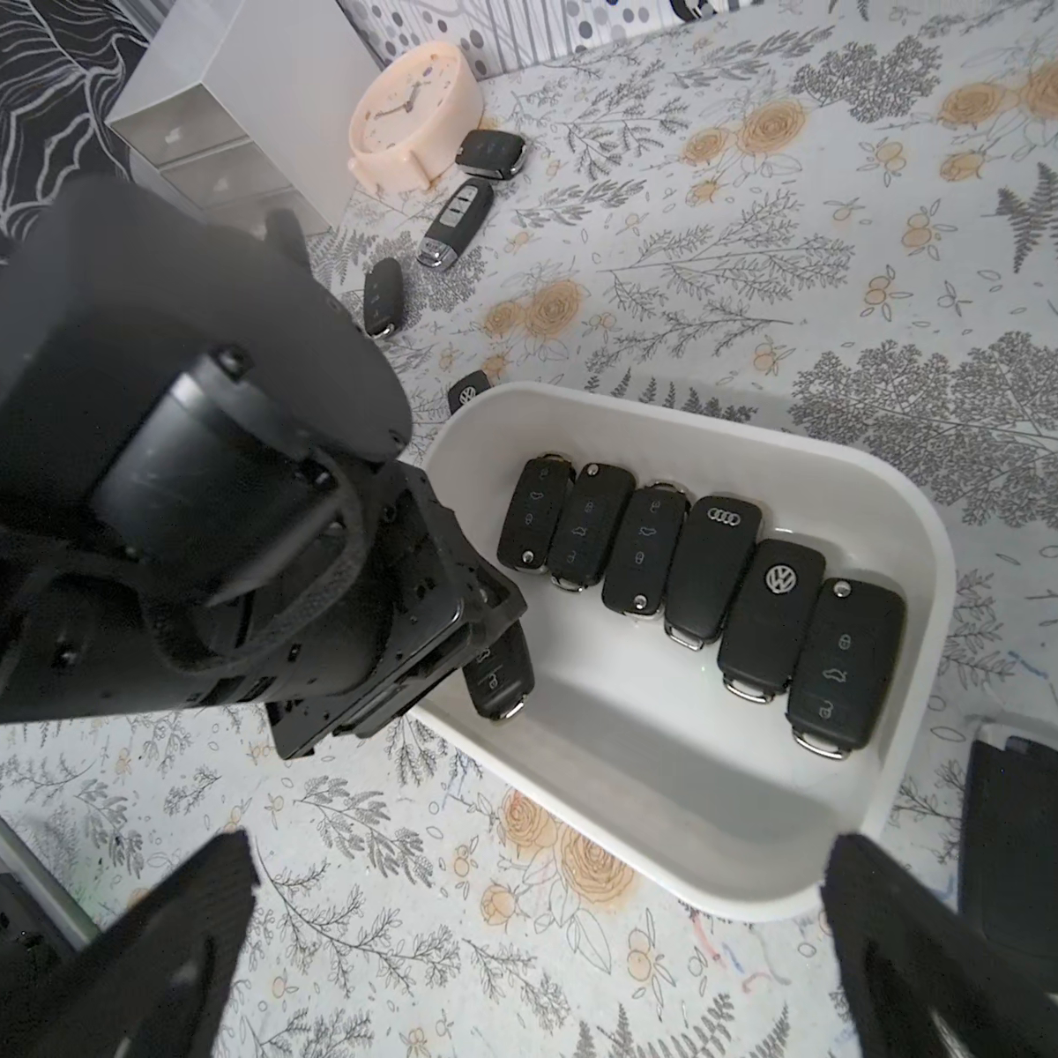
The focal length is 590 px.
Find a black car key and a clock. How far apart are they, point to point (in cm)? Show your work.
Black car key: at (784, 578), depth: about 26.4 cm
Clock: at (419, 108), depth: about 53.0 cm
Gap in the image plane: about 43.0 cm
Depth gap = 53.0 - 26.4 = 26.6 cm
Total distance = sqrt(gap in the image plane^2 + depth gap^2) = sqrt(43.0^2 + 26.6^2) = 50.6 cm
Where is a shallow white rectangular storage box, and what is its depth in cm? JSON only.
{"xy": [672, 769], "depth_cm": 27.6}
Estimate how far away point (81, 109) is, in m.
0.608
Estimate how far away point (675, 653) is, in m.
0.293
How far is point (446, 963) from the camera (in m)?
0.294
